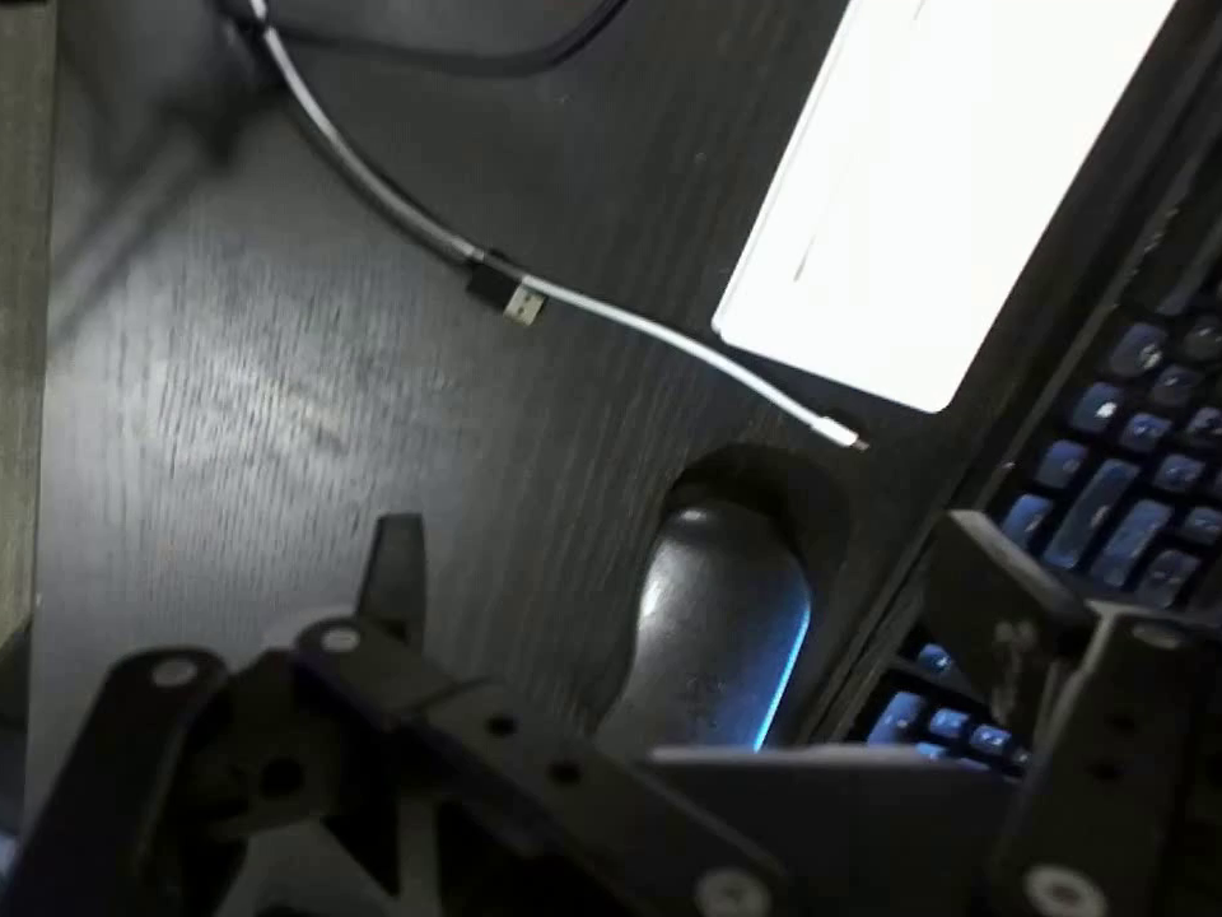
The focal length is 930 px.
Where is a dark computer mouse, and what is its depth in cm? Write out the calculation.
Pixel: (726, 583)
Opposite edges: (638, 616), (794, 662)
Span in the image = sqrt((794 - 638)^2 + (662 - 616)^2) = 163 px
True span: about 7.2 cm
Distance from the camera = focal length * true span / span in the image = 930 * 7.2 / 163 = 41.1 cm
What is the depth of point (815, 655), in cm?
42.5
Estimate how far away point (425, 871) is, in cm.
9.9
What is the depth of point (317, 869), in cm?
51.7
